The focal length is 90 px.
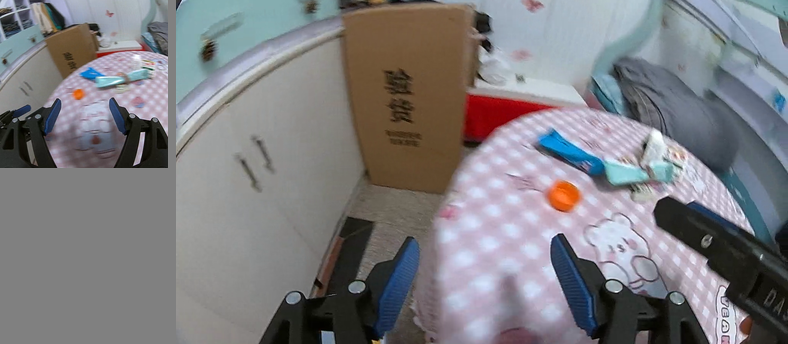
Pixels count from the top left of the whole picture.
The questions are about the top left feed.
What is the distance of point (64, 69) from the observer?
102.4 centimetres

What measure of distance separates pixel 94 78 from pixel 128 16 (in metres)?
1.317

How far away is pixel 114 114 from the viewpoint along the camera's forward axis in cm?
9.2

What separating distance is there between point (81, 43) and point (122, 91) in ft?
2.197

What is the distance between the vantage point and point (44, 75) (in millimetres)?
860

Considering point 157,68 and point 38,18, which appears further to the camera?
point 38,18

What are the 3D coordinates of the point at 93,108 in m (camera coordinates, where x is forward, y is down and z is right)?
(0.192, 0.058, 0.022)

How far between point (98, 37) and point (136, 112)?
46.88 inches

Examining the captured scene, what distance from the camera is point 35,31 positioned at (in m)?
0.748

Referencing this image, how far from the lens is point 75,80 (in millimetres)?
290

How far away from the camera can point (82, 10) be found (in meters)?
0.972

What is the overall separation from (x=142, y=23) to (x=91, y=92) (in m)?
1.416

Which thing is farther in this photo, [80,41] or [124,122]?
[80,41]

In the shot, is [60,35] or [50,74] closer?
[60,35]

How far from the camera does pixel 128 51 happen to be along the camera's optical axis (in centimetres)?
31.8

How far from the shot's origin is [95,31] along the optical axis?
104.0 cm

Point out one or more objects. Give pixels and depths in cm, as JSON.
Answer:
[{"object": "small round orange plastic cap", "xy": [78, 94], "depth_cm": 22.9}]

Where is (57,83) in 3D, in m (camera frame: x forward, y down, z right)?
(1.080, -0.003, -0.339)
